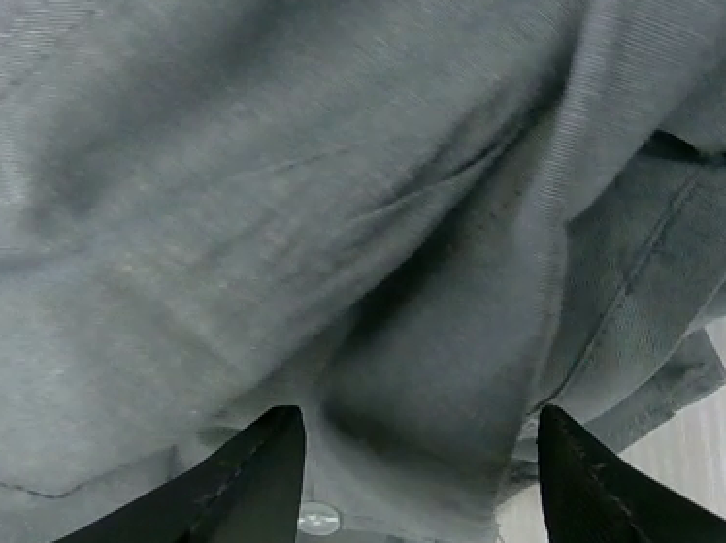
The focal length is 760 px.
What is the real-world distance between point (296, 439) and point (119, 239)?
48mm

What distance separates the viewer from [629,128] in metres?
0.107

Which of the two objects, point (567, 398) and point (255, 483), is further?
point (567, 398)

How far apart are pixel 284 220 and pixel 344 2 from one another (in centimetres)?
3.3

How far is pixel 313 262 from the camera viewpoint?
119 mm

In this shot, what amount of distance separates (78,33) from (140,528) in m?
0.070

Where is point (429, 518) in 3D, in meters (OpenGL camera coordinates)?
(0.013, -0.049, -0.145)

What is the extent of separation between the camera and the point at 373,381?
139 millimetres

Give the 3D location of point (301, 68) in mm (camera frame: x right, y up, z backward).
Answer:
(-9, 30, -116)

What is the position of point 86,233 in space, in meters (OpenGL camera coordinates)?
(-0.044, 0.006, -0.124)

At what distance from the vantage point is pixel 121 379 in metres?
0.130

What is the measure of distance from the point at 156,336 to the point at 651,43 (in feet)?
0.283

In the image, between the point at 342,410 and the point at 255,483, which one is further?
the point at 342,410

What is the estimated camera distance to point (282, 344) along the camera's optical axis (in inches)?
4.87

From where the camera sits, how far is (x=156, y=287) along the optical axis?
0.122 metres

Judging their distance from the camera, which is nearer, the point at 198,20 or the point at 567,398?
the point at 198,20

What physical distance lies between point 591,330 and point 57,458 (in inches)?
4.01

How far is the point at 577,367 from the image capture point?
133 millimetres

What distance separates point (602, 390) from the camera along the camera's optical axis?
13.7 cm

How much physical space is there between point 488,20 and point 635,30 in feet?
0.071

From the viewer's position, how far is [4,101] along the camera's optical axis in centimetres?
11.8
